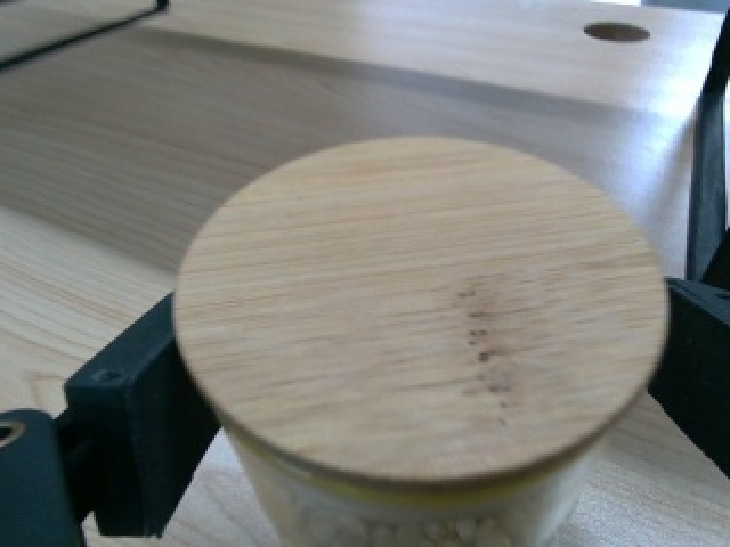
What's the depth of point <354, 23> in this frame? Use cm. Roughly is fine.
approximately 41 centimeters
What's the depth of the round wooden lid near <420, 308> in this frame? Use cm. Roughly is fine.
approximately 6 centimeters
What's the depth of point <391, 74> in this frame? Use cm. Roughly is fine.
approximately 33 centimeters
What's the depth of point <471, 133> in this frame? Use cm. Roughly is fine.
approximately 27 centimeters
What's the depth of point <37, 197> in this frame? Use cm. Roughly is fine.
approximately 24 centimeters
